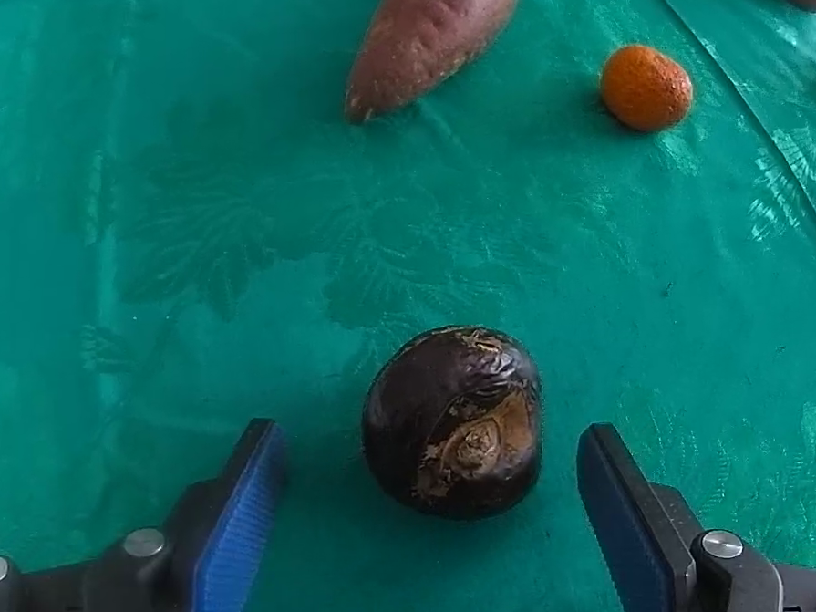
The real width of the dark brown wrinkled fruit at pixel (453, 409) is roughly 3.4 cm.
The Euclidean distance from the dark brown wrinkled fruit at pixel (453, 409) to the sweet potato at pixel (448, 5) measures 11.6 cm.
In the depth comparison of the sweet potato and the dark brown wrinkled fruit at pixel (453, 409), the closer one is the dark brown wrinkled fruit.
